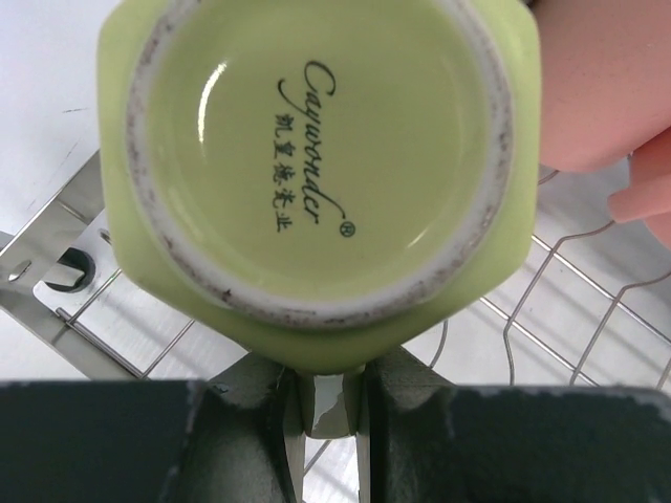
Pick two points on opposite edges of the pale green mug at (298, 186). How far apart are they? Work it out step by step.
Actual size ≈ 7.9 cm
Opposite edges: (105, 186), (535, 186)
Apparent size = 535 − 105 = 430 px
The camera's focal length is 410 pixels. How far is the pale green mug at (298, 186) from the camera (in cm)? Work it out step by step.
Depth = focal length × actual size ÷ apparent size = 410 × 7.9 ÷ 430 = 7.5 cm
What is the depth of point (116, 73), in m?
0.069
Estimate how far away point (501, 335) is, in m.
0.231
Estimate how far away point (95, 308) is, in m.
0.211
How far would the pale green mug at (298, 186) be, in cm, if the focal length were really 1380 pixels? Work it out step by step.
Depth = focal length × actual size ÷ apparent size = 1380 × 7.9 ÷ 430 = 25.4 cm
